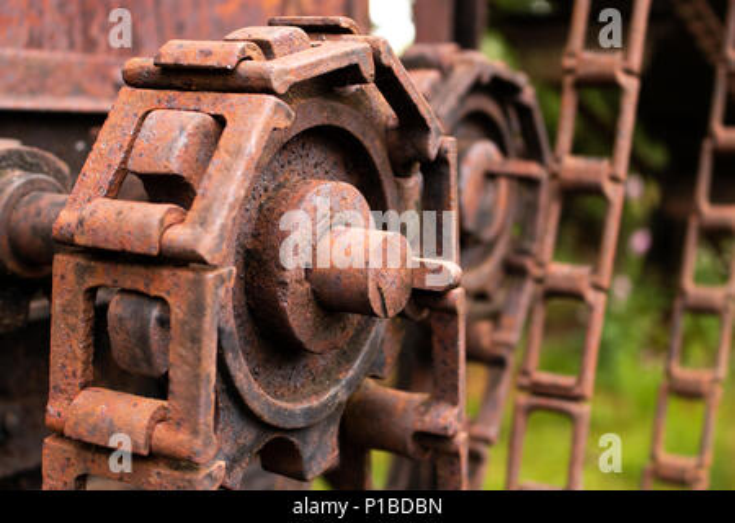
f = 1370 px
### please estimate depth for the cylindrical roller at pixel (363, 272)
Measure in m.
0.494 m

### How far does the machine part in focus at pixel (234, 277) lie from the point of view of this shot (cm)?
46.4 cm

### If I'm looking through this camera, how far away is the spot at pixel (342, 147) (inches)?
21.7 in

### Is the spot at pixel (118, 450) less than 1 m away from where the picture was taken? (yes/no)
yes

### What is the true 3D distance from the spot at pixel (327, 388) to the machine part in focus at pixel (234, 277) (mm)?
100 mm

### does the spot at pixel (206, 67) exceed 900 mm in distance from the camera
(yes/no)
no

